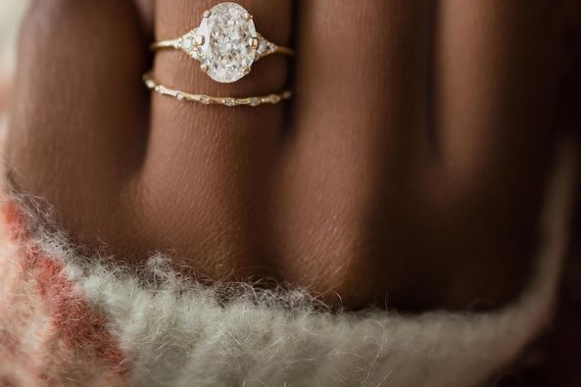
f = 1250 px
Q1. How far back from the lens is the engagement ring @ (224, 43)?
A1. ~16.4cm

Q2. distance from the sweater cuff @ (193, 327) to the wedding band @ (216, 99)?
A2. ~3.0cm

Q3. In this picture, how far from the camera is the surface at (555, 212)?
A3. ~18.7cm

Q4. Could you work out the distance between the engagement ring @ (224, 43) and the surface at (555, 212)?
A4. ~6.0cm

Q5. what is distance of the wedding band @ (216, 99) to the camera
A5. ~16.5cm

